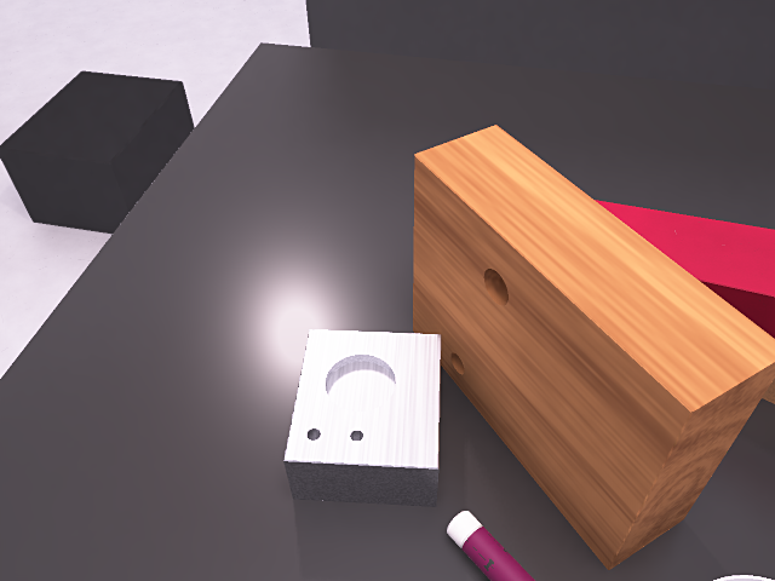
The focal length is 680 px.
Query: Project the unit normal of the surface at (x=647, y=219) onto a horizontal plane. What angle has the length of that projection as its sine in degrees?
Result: 13
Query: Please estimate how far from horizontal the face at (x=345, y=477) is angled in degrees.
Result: 90
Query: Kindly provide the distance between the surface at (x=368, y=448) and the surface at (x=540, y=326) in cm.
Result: 9.0
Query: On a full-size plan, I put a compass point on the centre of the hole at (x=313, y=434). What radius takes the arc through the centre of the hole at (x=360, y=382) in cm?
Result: 3.3
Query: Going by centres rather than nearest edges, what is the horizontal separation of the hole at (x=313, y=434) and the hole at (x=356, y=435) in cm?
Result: 1.8
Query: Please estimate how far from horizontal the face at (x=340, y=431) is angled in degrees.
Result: 0
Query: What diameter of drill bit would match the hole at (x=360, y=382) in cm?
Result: 3.2
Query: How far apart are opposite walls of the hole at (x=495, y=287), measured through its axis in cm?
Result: 1.6
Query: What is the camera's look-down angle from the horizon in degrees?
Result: 46
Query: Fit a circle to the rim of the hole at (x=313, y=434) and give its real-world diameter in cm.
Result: 0.6
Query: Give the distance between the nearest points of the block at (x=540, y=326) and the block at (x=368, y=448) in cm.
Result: 0.5
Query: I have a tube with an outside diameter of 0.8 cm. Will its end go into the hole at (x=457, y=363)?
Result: Yes.
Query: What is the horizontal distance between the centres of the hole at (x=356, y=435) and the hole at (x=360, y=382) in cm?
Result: 2.8
